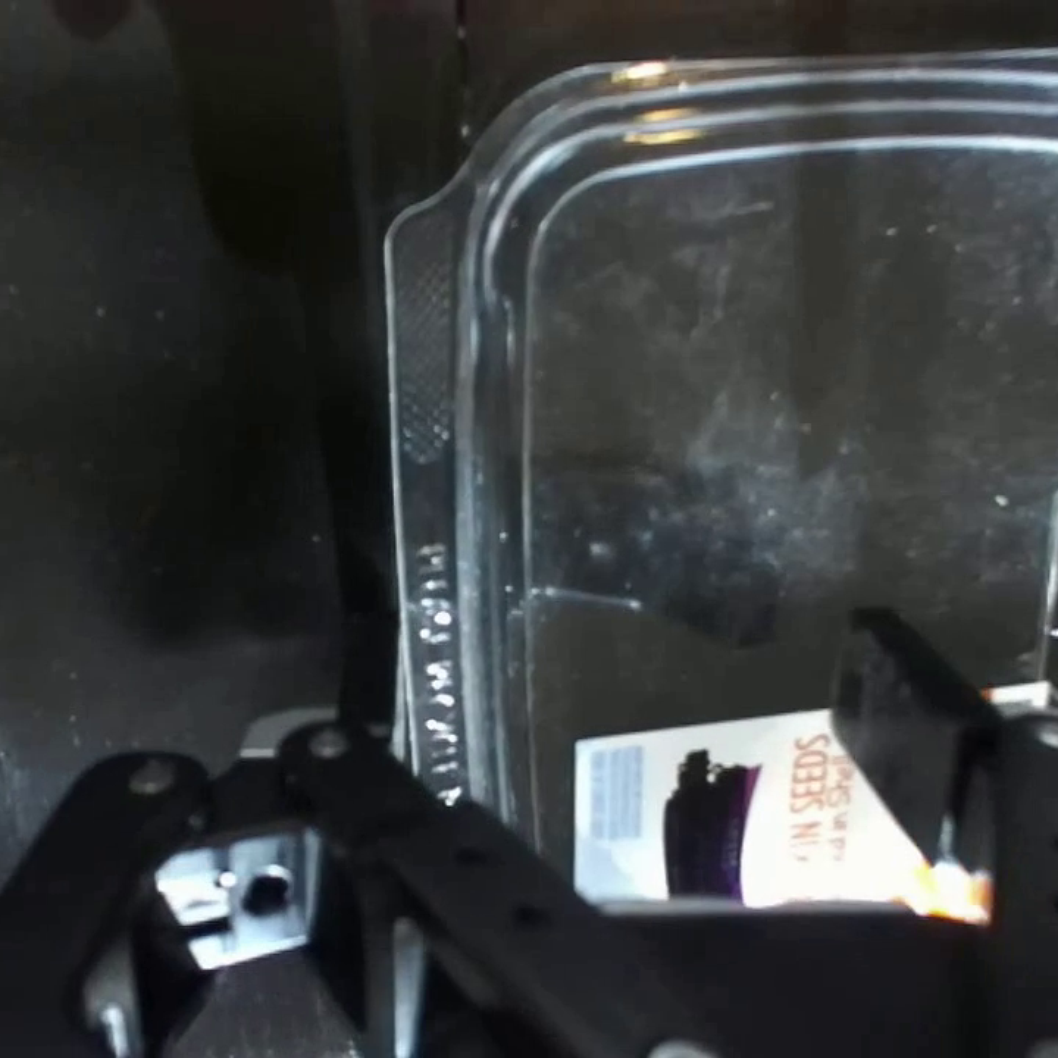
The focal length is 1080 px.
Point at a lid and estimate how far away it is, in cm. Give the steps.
Pixel: (798, 291)
Opposite edges: (800, 61), (820, 706)
Span in the image = √((820 − 800)² + (706 − 61)²) = 645 px
Physical span ≈ 10.6 cm
Depth = focal length × physical span / span in the image = 1080 × 10.6 / 645 = 17.7 cm
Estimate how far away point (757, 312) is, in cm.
16.7
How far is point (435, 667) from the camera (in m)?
0.173
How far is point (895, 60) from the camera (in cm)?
16.0
